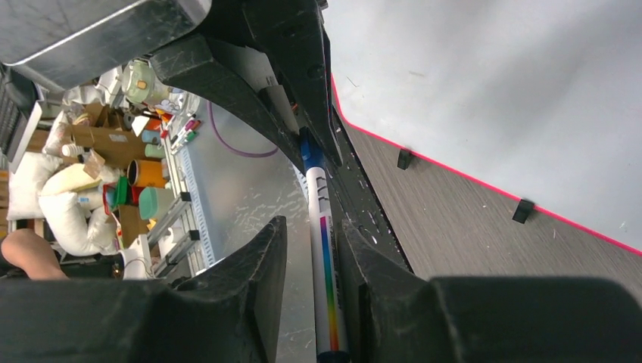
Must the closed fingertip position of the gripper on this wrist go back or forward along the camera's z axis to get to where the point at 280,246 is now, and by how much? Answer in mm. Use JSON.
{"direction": "back", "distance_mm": 32}

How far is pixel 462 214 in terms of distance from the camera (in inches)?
16.68

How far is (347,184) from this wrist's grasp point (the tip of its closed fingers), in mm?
405

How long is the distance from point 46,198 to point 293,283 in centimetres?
271.7

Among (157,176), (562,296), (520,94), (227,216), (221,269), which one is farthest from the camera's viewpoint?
(157,176)

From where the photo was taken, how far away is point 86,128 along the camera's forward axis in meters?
2.538

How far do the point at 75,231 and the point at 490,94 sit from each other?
298.1 cm

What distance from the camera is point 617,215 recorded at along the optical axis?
0.285 m

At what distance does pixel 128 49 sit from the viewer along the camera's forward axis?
0.209 feet

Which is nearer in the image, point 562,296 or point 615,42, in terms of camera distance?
point 562,296

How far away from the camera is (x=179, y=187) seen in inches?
37.45

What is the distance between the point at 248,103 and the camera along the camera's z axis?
0.145 metres

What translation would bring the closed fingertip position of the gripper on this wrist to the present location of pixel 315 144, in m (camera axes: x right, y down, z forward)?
(0.002, -0.041, 0.033)

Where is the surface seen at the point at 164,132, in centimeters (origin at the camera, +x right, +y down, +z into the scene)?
(-48.4, -16.9, 103.8)

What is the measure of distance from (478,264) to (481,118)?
18.8cm

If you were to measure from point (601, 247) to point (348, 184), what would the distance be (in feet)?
1.080

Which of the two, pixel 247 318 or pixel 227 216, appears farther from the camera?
pixel 227 216

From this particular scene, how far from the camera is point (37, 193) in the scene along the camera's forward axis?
2534 mm

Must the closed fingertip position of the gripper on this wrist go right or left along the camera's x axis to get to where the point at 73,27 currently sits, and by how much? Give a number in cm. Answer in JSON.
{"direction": "left", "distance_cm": 3.9}

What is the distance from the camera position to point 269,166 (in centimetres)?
68.6

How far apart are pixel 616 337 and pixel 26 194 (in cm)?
335.5

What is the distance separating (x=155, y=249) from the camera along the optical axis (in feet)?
3.346

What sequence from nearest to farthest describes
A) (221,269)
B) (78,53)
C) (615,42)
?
1. (78,53)
2. (221,269)
3. (615,42)

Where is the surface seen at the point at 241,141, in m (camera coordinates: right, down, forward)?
(-0.176, -0.102, 0.761)

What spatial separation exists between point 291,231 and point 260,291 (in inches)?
21.92

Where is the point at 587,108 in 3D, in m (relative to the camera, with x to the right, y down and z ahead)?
(0.207, -0.059, 0.248)

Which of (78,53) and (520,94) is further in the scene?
(520,94)
